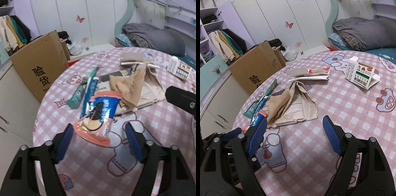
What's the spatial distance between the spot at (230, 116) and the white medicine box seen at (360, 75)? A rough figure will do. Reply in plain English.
It's about 0.98 m.
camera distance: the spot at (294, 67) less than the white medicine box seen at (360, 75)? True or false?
false
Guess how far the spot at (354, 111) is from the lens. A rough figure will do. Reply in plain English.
Looks like 0.14 m.
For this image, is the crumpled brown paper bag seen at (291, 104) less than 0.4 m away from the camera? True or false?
true
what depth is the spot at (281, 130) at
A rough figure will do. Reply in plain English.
Somewhere near 0.18 m.
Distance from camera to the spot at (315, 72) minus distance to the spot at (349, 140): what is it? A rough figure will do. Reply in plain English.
About 0.16 m further away.
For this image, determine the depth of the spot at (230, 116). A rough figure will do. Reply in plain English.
0.72 m.
